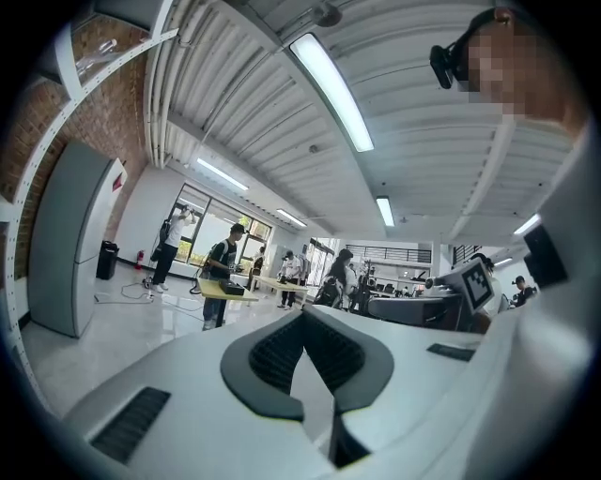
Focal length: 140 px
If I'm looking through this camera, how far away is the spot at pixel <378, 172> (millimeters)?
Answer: I'd estimate 1933 millimeters.
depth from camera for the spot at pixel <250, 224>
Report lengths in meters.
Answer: Roughly 4.84 meters.
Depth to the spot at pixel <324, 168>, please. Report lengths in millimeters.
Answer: It's about 2236 millimeters away.
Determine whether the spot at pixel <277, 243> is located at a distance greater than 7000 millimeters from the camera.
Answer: no
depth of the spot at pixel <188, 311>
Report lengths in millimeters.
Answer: I'd say 1705 millimeters.
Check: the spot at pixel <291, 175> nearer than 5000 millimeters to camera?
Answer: yes
